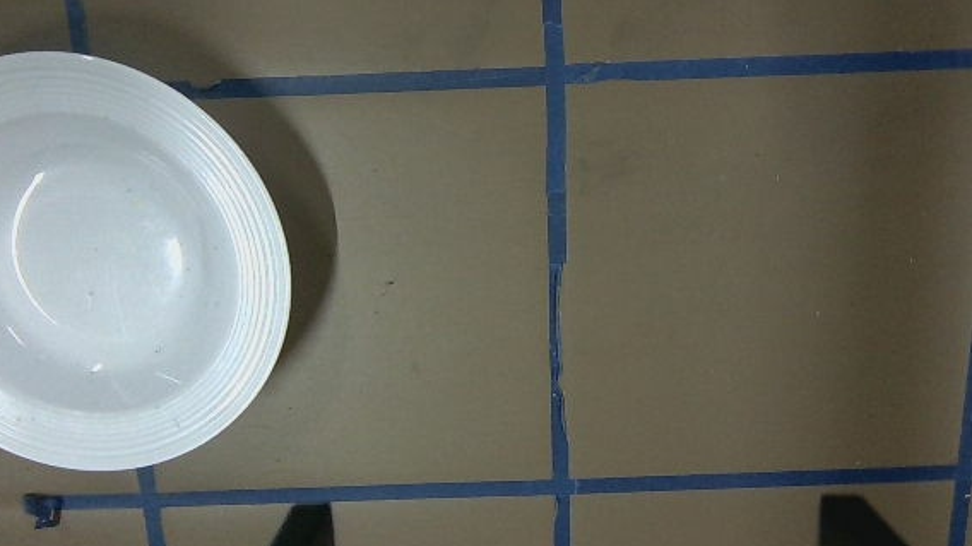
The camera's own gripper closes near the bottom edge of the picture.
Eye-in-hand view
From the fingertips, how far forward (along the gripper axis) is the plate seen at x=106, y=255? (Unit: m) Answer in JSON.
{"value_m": 0.273}
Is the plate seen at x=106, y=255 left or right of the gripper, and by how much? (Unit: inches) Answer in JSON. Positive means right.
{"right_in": -9.2}
